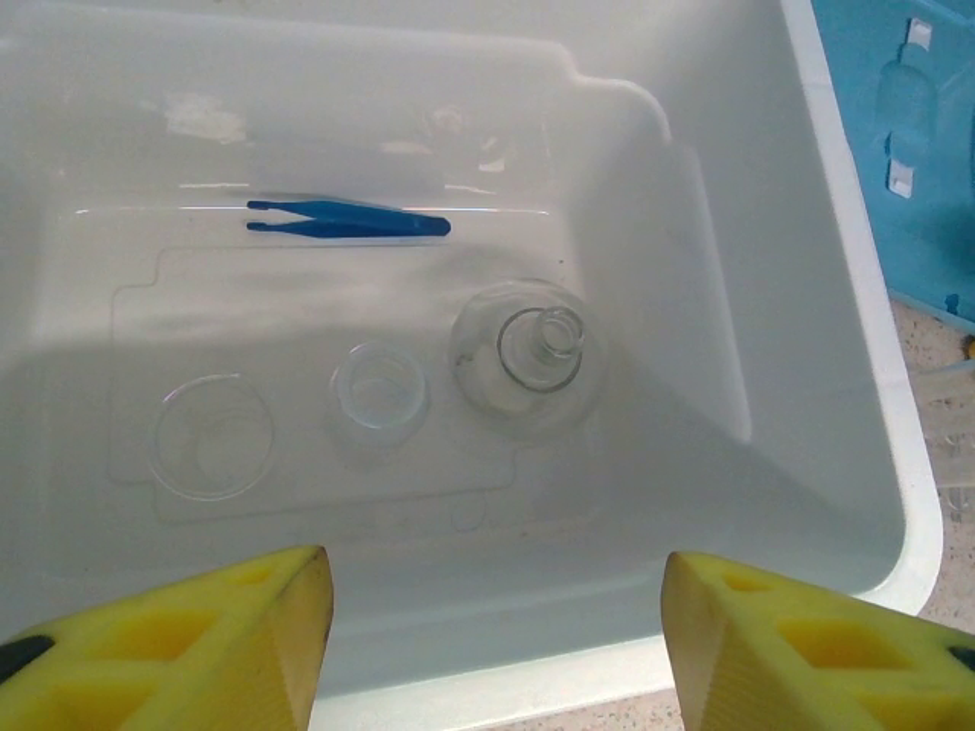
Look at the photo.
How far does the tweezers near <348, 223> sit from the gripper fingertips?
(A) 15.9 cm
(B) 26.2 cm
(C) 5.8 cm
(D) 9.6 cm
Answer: (B) 26.2 cm
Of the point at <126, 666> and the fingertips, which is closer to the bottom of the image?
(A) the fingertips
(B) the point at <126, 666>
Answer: (B) the point at <126, 666>
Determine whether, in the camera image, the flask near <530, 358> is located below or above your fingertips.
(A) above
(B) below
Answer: (A) above
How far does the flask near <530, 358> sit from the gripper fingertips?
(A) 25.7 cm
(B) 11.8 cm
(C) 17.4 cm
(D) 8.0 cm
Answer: (C) 17.4 cm
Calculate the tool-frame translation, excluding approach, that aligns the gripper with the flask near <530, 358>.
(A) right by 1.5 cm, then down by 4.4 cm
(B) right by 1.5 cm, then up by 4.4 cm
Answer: (A) right by 1.5 cm, then down by 4.4 cm
